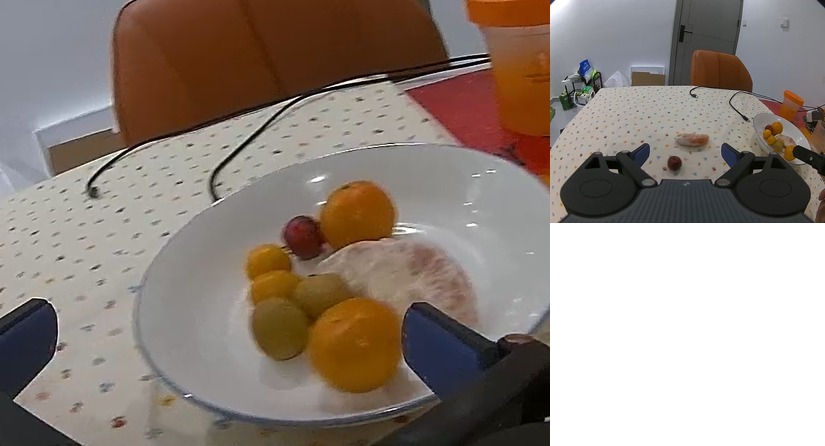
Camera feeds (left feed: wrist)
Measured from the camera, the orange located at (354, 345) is 206 mm away.
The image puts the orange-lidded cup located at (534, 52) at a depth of 342 mm.
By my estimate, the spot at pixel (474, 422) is 69 mm from the camera.
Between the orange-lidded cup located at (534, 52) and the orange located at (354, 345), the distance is 263 mm.
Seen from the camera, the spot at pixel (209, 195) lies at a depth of 435 mm.
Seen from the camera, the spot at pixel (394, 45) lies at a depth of 739 mm.
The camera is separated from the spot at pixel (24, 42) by 1616 mm.
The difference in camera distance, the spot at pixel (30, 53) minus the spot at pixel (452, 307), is 1411 mm.
